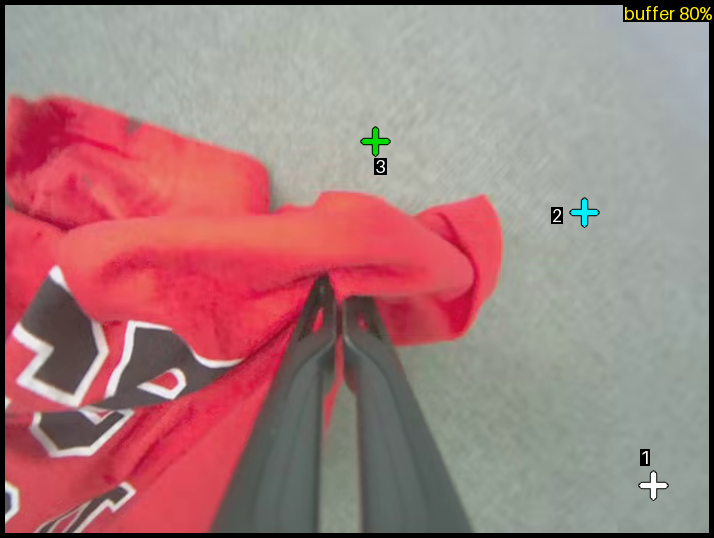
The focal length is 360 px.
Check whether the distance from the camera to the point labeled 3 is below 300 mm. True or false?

true

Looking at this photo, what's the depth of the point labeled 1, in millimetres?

approx. 183 mm

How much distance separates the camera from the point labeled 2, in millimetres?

approx. 187 mm

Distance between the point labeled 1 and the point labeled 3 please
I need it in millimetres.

approx. 223 mm

